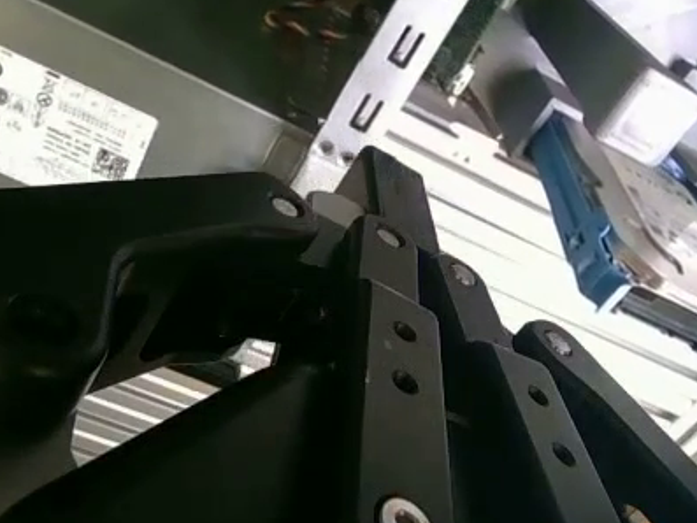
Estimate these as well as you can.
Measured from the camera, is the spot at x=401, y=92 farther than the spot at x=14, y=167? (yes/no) No
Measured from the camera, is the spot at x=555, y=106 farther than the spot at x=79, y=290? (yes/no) Yes
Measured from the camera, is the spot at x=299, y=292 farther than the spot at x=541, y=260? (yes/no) No
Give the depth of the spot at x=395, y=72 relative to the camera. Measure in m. Approx. 0.19 m
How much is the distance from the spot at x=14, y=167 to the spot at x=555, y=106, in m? Approx. 0.23 m
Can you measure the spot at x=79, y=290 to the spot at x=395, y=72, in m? Approx. 0.13 m
